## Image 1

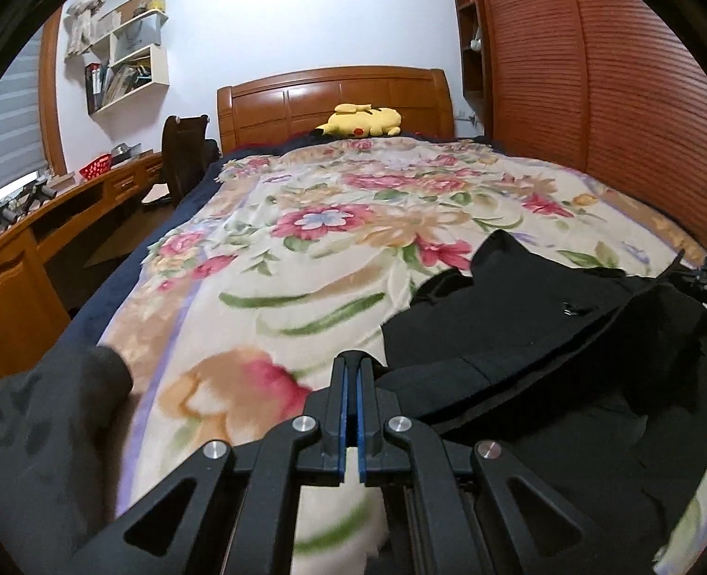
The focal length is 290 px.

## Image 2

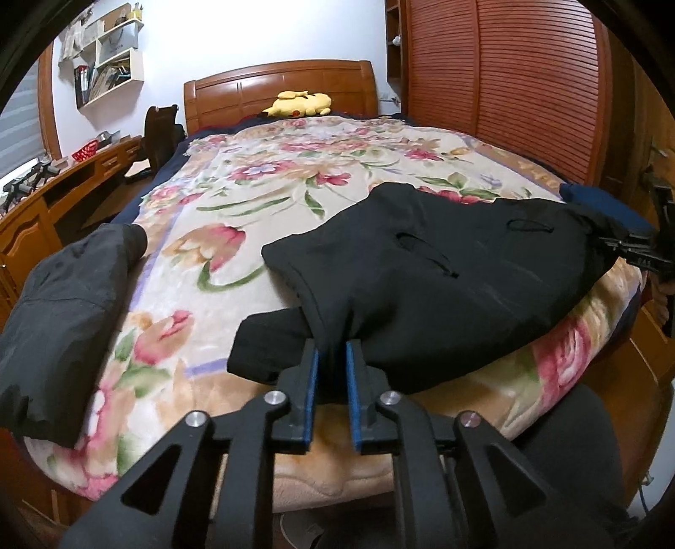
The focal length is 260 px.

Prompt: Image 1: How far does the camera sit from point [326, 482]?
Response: I'd say 0.065 m.

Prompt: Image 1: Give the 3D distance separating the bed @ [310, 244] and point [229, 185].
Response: roughly 0.720 m

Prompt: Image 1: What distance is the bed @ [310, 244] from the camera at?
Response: Approximately 0.467 m.

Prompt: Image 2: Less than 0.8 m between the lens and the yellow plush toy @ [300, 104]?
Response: no

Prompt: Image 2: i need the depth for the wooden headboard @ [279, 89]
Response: Maybe 1.509 m.

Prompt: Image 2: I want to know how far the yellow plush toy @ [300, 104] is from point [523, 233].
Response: ~1.644 m

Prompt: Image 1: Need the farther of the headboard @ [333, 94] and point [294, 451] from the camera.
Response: Looks like the headboard @ [333, 94].

